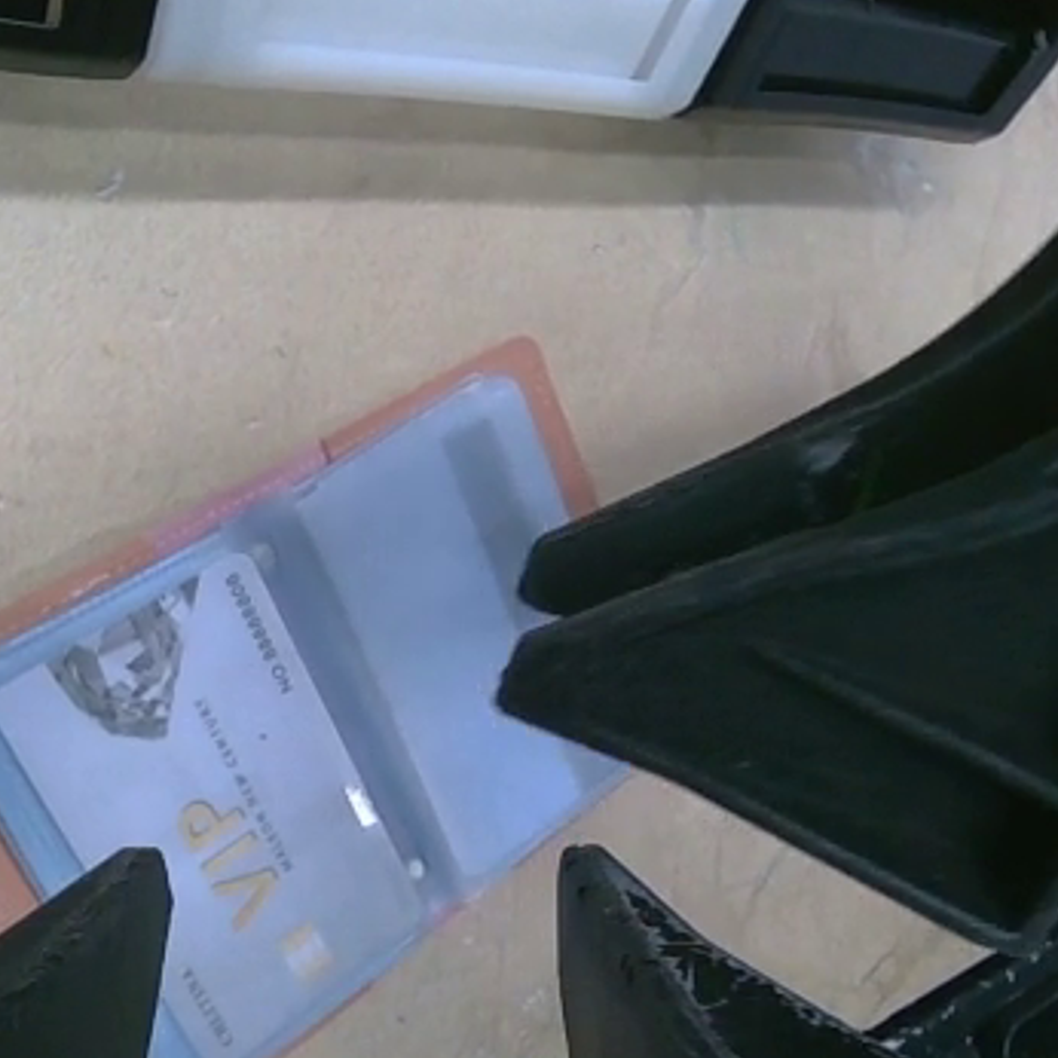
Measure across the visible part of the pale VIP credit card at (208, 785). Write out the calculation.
Physical span ≈ 8.9 cm
Edges: (114, 624), (335, 1002)
Apparent span = sqrt((335 - 114)^2 + (1002 - 624)^2) = 438 px
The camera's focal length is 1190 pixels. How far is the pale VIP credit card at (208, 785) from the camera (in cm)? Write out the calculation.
Depth = focal length * physical span / apparent span = 1190 * 8.9 / 438 = 24.2 cm
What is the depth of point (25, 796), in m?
0.206
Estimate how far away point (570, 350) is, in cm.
27.5
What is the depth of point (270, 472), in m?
0.234
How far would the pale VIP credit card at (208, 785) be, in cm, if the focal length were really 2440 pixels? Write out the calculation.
Depth = focal length * physical span / apparent span = 2440 * 8.9 / 438 = 49.6 cm
